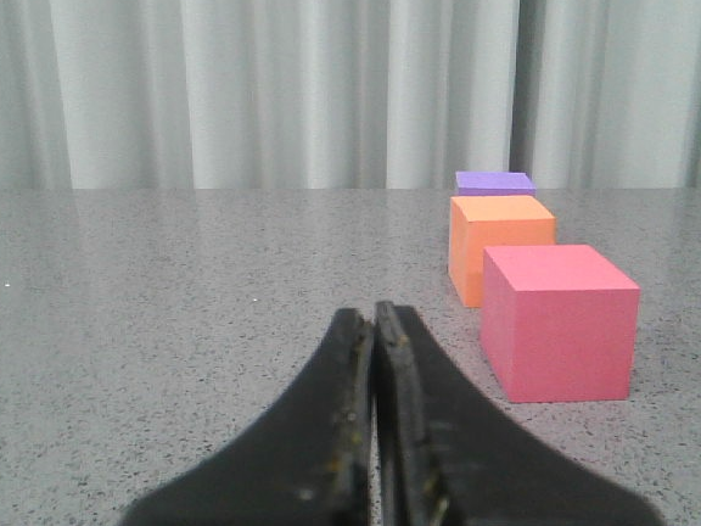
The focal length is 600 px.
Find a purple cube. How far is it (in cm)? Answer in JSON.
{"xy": [472, 183], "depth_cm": 48.8}
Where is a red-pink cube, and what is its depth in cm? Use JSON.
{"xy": [561, 307], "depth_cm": 28.4}
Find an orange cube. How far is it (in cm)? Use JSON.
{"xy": [483, 222], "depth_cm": 38.5}
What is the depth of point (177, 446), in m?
0.27
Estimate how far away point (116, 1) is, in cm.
68.0
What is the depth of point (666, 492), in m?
0.24
